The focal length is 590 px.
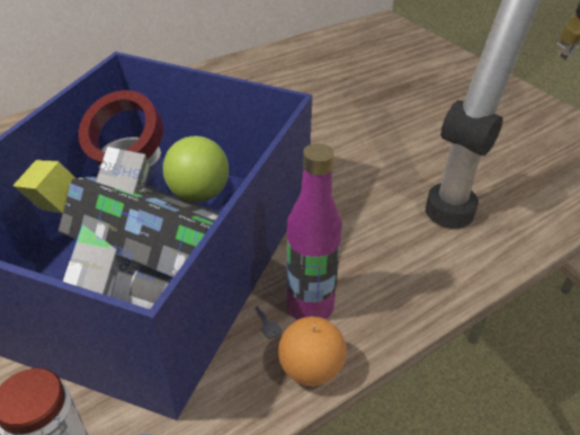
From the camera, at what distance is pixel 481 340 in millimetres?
1613

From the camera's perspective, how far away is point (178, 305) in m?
0.542

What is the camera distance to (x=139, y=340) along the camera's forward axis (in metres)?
0.532

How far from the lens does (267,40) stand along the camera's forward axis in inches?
49.73

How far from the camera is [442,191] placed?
82.7cm

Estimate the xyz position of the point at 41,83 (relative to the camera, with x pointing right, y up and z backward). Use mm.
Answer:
(-429, 230, -1041)

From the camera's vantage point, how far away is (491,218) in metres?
0.855

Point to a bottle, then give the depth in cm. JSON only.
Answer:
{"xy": [313, 239], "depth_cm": 61.4}

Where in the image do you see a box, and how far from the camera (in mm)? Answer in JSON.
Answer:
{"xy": [137, 222], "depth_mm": 625}

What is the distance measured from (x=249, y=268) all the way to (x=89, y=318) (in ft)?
0.720

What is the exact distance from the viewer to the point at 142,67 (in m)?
0.847

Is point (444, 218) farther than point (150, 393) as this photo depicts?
Yes

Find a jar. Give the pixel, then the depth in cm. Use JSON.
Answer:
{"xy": [44, 431], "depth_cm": 48.5}

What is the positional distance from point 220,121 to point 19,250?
31.7 centimetres

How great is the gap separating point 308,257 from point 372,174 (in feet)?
1.108

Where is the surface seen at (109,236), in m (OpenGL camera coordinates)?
(-0.191, -0.020, -0.635)

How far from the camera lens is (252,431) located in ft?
1.979

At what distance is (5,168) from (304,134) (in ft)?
1.203
